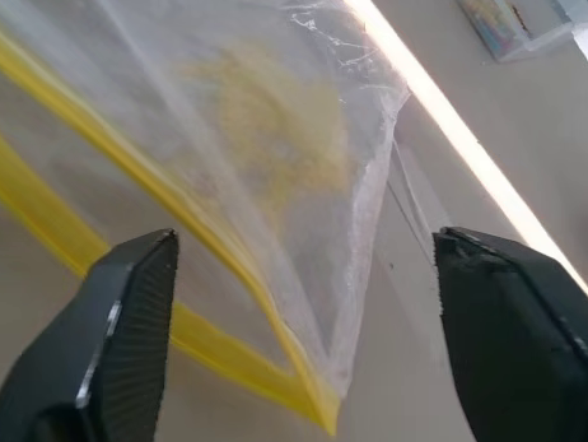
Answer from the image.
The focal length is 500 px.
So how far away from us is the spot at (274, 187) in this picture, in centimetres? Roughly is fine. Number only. 16
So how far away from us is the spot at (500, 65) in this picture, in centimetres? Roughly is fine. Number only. 35
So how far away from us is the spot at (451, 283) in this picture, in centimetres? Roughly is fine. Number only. 9
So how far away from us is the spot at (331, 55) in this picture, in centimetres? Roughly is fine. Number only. 22
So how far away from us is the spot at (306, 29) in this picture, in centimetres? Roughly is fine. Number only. 22
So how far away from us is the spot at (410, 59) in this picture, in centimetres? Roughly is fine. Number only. 28
